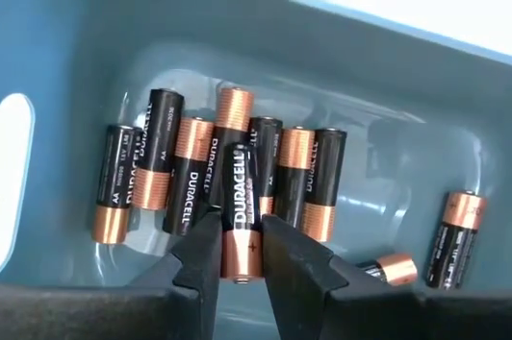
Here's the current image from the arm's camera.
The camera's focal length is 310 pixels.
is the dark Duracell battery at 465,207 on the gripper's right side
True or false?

true

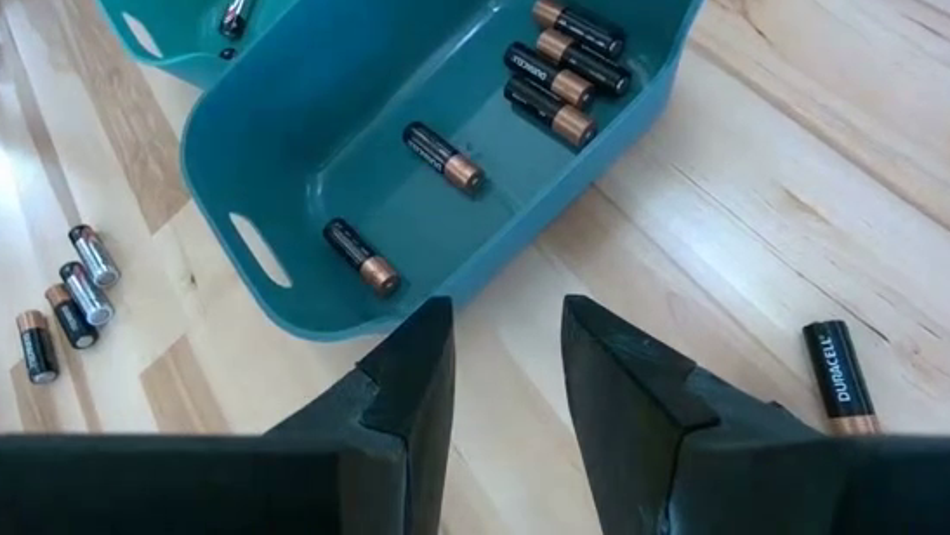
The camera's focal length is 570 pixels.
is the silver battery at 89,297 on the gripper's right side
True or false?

false

